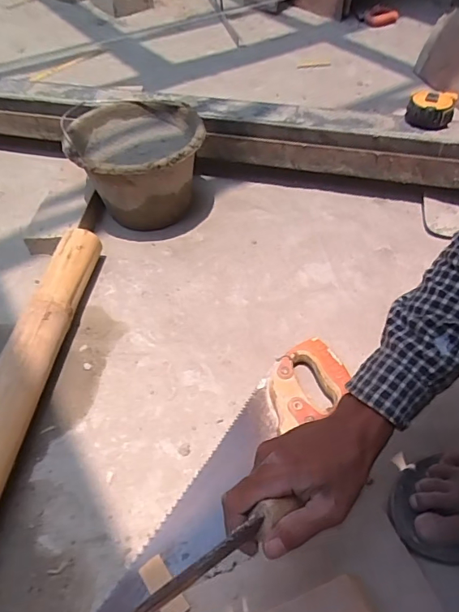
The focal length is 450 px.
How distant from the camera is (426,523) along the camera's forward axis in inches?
18.60

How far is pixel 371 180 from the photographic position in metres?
0.876

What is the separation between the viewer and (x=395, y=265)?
0.776m

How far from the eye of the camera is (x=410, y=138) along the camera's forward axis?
0.810 m

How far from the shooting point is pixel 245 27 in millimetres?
1600

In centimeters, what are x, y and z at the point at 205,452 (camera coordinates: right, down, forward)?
(-3.0, 18.4, 56.9)

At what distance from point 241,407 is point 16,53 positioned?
64.57 inches

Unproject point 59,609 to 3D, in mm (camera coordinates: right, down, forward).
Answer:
(-174, 311, 470)

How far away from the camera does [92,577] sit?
48.7 centimetres

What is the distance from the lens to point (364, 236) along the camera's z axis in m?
0.825

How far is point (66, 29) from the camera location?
1685 millimetres

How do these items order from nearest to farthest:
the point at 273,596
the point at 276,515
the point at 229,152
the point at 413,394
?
the point at 276,515, the point at 413,394, the point at 273,596, the point at 229,152

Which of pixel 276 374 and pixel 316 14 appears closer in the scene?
pixel 276 374

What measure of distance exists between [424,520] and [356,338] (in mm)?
271

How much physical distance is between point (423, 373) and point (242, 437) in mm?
265

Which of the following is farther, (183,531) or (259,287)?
(259,287)

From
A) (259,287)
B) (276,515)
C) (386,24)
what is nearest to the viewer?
(276,515)

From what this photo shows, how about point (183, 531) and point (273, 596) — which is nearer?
point (273, 596)

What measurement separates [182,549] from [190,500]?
52mm

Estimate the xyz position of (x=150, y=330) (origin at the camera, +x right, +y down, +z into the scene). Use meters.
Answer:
(-0.122, 0.039, 0.708)

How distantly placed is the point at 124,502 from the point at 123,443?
7.6 cm

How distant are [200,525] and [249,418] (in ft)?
0.457

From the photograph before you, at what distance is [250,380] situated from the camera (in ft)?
2.093
